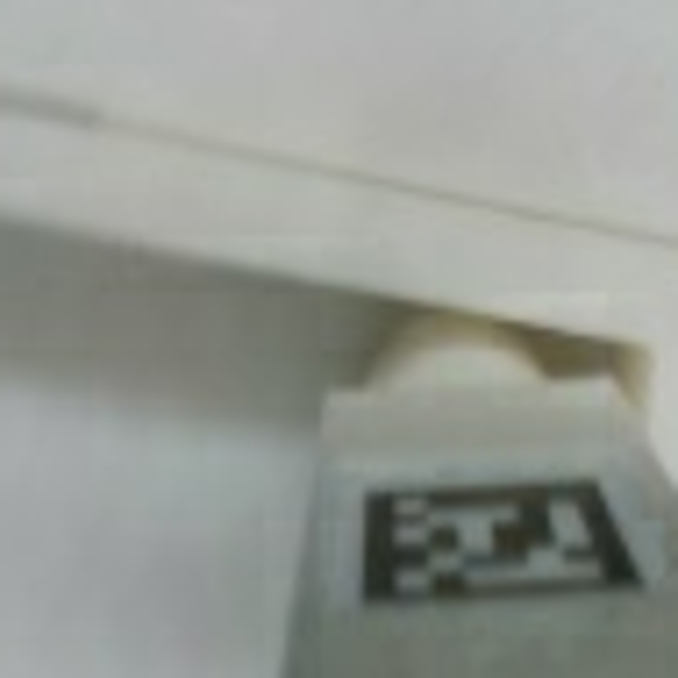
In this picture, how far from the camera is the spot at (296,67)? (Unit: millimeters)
123 millimeters
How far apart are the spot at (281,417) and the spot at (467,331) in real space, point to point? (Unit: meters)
0.035 meters
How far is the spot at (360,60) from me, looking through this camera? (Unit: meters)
0.122 meters
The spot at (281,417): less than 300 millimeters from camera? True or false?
True
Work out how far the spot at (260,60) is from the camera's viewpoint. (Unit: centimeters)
12.3 centimeters
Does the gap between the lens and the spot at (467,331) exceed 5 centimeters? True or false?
True
